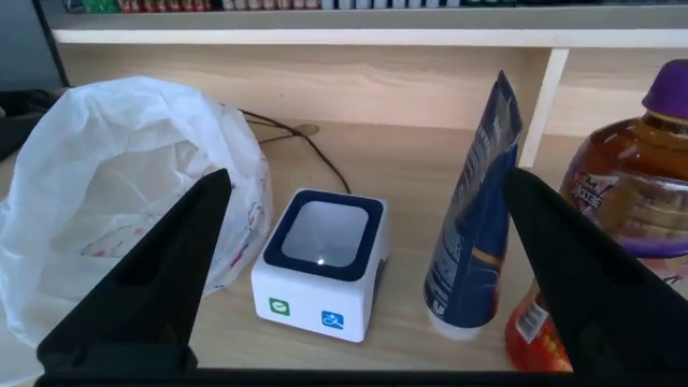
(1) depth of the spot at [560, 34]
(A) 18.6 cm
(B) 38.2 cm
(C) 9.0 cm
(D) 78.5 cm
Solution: (B)
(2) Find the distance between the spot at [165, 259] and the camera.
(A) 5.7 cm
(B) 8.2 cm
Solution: (B)
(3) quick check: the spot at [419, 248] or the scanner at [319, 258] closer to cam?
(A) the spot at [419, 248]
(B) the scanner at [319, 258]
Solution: (B)
